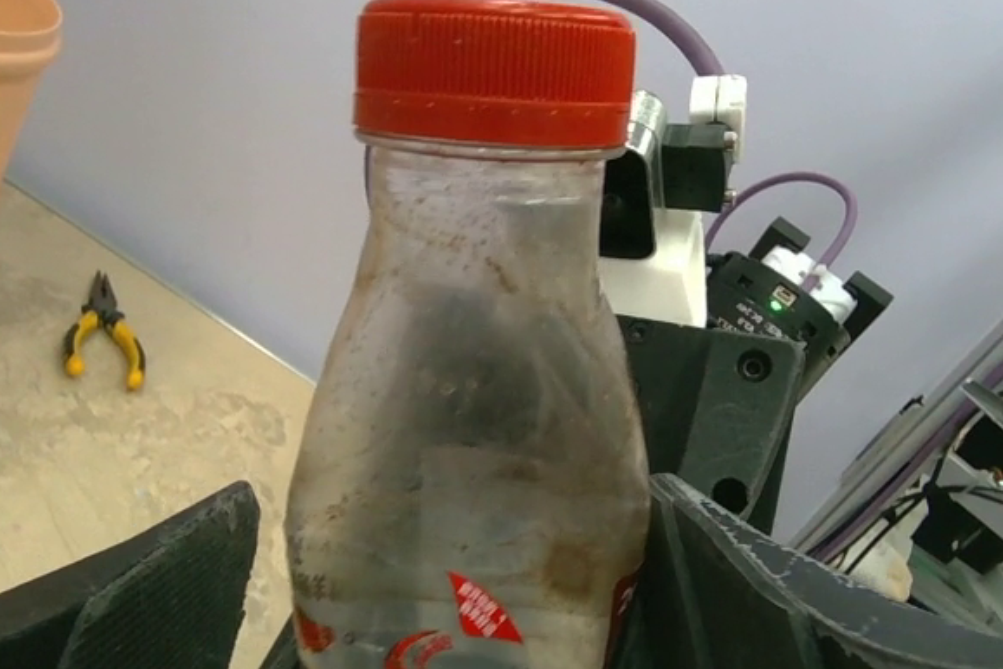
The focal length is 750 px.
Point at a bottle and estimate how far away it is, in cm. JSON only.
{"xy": [465, 524], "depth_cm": 10.2}
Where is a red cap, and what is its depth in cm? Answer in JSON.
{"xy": [501, 73], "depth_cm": 8.5}
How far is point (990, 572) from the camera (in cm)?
119.3
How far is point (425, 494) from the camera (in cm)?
10.1
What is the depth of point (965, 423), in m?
0.648
